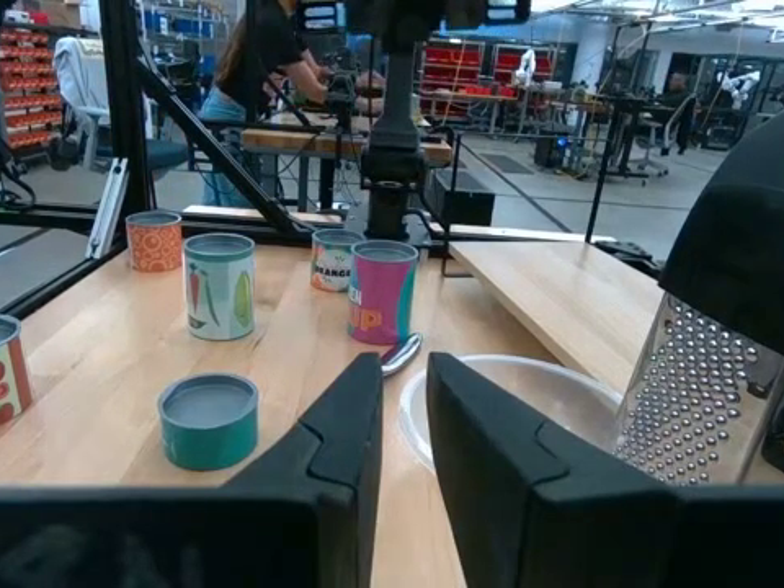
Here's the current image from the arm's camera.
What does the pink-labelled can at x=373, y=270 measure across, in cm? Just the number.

5.9

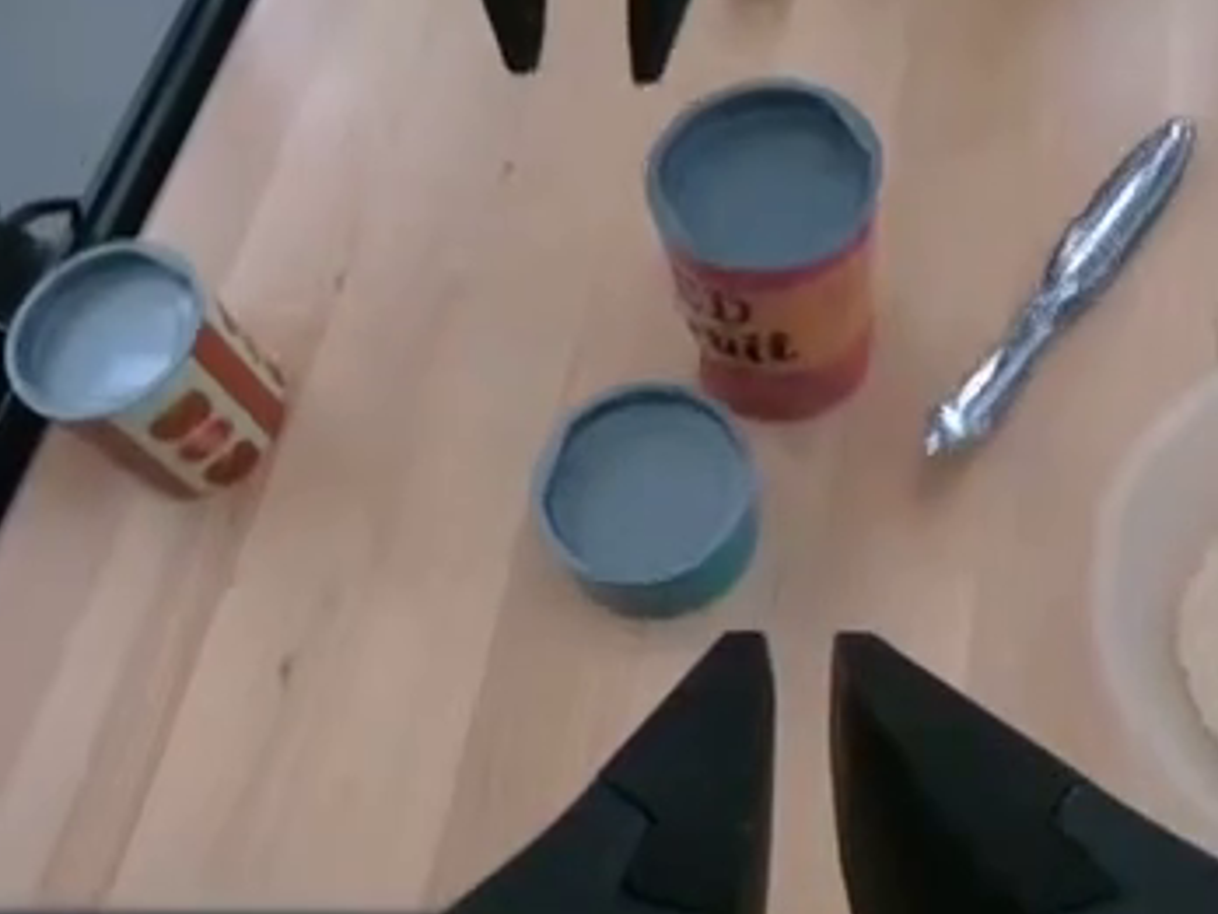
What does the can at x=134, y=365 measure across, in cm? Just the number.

5.8

